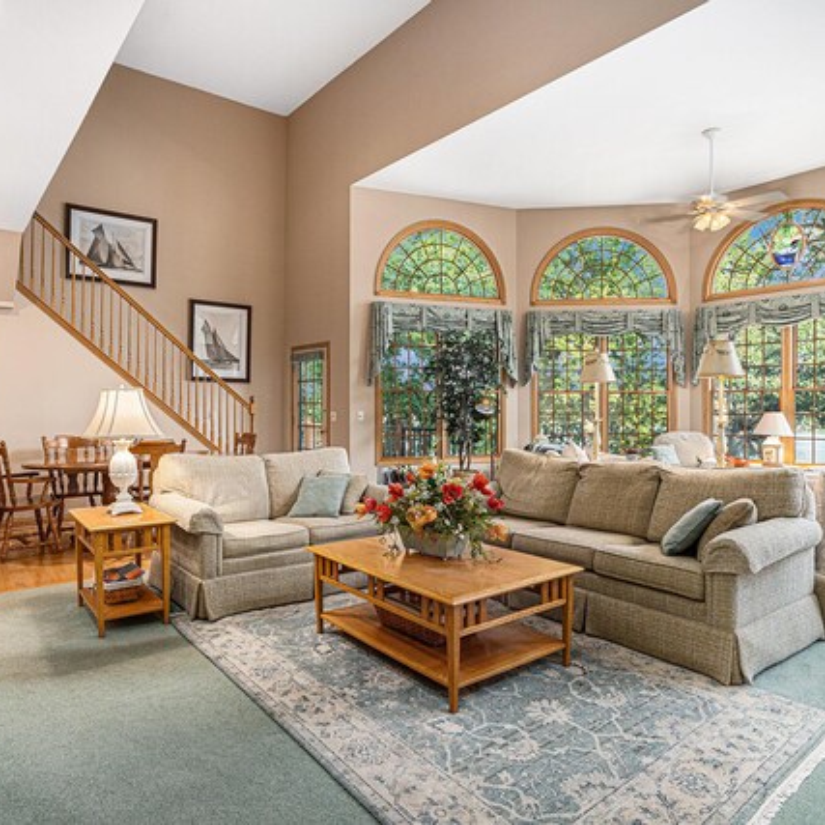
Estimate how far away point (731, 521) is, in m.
3.117
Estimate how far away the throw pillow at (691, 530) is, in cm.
318.4
